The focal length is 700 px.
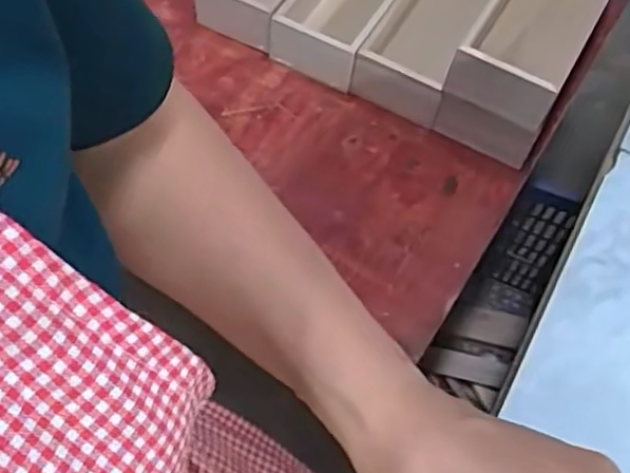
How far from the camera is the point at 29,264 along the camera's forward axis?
138 mm

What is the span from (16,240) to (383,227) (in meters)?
0.575

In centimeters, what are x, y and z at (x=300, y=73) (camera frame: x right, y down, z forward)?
(-1.7, -18.6, 79.0)

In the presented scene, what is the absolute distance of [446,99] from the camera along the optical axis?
717 mm

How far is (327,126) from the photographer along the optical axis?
76.5cm

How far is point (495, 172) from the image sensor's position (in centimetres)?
74.2

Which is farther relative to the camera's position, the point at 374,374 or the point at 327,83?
the point at 327,83

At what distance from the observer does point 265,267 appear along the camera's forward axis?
0.285 m

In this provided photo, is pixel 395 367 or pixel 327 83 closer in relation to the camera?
pixel 395 367

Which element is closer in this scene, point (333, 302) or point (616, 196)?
point (333, 302)

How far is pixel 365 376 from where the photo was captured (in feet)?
0.877

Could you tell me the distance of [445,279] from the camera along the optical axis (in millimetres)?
681

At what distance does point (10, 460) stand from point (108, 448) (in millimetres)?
22

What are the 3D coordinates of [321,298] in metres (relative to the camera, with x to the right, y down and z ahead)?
(0.002, 0.025, 0.286)

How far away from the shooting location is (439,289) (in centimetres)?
67.6

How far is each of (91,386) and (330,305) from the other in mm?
148

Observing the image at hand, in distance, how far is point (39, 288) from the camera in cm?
14.0

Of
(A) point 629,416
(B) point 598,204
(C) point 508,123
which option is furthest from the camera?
(C) point 508,123

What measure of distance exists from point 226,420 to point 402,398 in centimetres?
14.8

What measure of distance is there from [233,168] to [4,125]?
0.152m

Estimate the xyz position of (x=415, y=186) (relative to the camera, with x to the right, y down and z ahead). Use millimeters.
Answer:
(103, -52, 726)

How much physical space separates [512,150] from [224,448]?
1.574 ft

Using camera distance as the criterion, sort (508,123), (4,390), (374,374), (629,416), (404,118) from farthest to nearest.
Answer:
(404,118) > (508,123) > (629,416) > (374,374) > (4,390)
